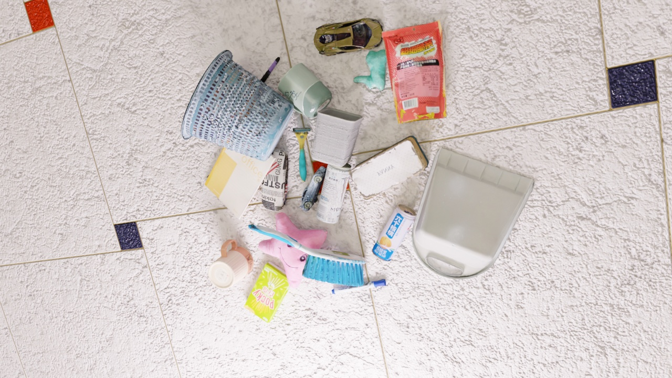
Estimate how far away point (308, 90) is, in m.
1.09
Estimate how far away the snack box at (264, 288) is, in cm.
130.7
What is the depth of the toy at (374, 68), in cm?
108.5
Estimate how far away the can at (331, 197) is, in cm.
116.6
